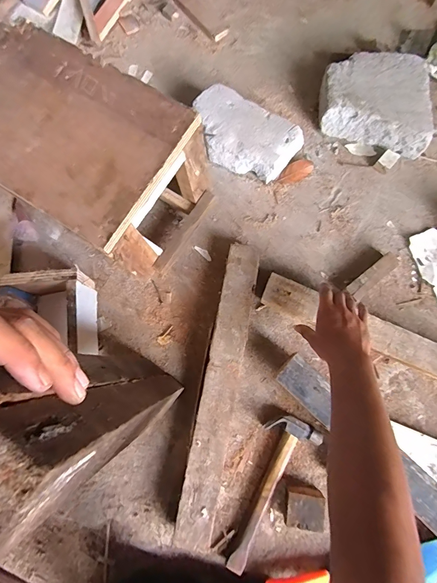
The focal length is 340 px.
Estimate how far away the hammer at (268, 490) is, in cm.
56.4
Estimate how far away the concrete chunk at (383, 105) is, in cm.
68.0
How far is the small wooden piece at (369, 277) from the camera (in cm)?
63.1
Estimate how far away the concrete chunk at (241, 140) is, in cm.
67.0
